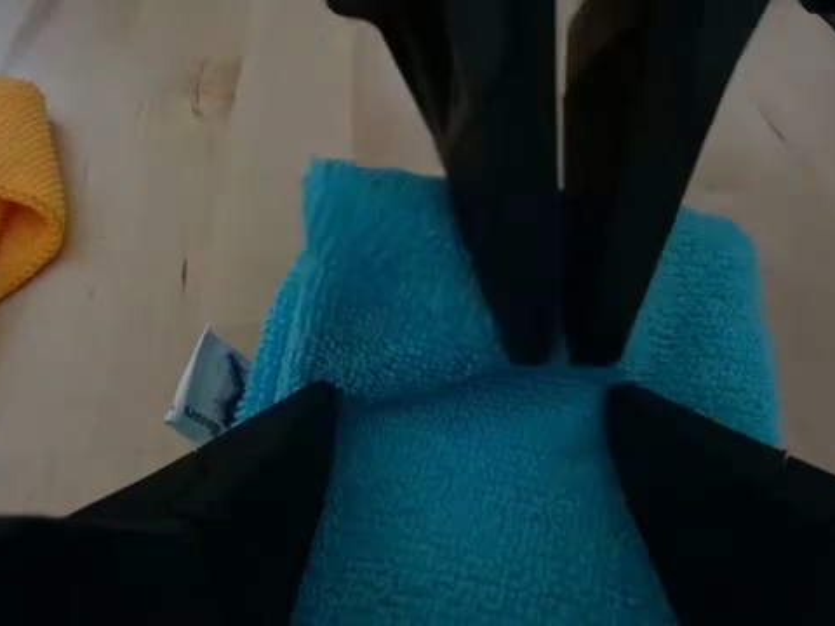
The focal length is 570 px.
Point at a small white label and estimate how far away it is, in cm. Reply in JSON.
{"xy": [211, 385], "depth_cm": 11.9}
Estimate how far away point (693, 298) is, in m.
0.11
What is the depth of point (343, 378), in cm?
9.9
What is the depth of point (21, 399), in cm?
11.7
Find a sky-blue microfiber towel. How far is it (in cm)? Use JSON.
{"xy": [479, 532], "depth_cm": 9.2}
